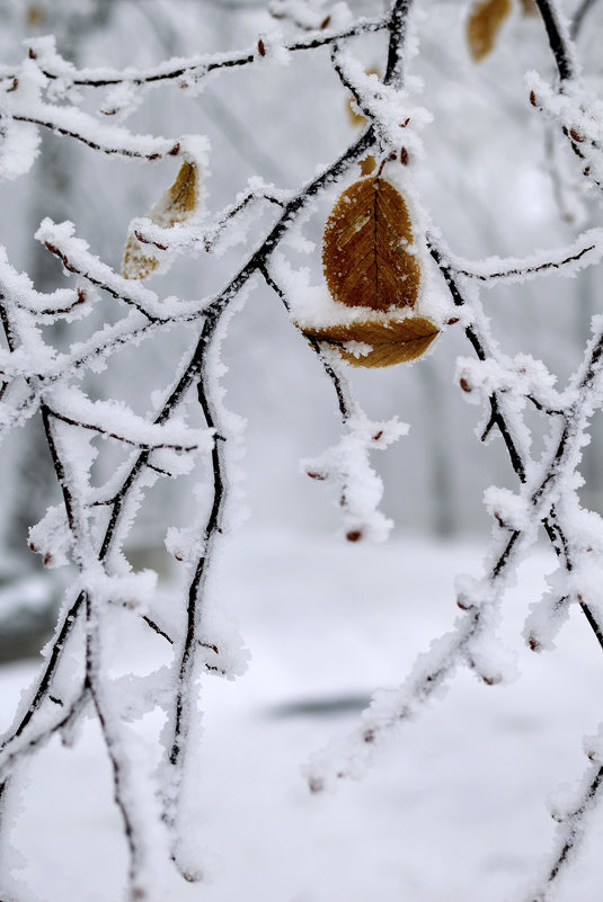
Determine the length of the thin dark twig at (x=228, y=61). Measure in centimetres.
18.2
Need the brown leaf at (x=379, y=339)'s length. Measure in centimetres.
5.6
How far off is the thin dark twig at (x=228, y=61) from the brown leaf at (x=379, y=339) in centimetres?
19.0
Compare the thin dark twig at (x=228, y=61) with the brown leaf at (x=379, y=339): which one is closer to the camera?
brown leaf
